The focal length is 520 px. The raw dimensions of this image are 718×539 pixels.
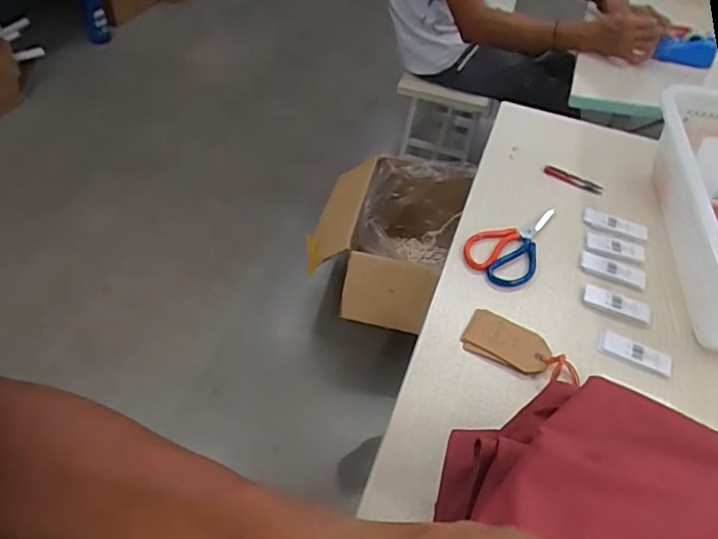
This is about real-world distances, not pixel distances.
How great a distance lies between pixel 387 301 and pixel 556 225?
592 mm

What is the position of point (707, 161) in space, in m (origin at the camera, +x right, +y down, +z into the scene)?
(0.504, -0.156, 0.750)

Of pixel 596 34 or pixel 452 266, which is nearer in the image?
pixel 452 266

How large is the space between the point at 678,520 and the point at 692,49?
1.092m

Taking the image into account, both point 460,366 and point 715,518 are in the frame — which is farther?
point 460,366

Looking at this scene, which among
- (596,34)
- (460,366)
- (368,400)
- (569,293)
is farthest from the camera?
(368,400)

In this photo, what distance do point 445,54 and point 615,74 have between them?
425 mm

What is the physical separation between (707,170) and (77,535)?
0.859m

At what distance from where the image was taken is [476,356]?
0.639 meters

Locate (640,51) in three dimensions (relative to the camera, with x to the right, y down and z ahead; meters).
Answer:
(0.593, -0.460, 1.093)

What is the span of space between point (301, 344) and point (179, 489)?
1.370 metres

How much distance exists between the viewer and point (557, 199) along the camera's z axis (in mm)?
836

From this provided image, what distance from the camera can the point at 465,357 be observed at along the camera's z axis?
0.638 m

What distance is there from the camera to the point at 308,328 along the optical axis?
156.3cm

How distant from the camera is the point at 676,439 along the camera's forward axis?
391 mm

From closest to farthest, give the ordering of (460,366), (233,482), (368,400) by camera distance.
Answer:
1. (233,482)
2. (460,366)
3. (368,400)

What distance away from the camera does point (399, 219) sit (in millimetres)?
1622

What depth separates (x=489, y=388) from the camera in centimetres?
61.3

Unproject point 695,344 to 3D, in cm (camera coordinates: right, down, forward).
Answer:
(43.1, 9.6, 66.4)

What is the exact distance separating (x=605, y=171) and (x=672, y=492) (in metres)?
0.637

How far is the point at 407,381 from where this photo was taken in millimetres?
603

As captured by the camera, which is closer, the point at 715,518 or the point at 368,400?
the point at 715,518

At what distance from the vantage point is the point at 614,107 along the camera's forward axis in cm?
108.4
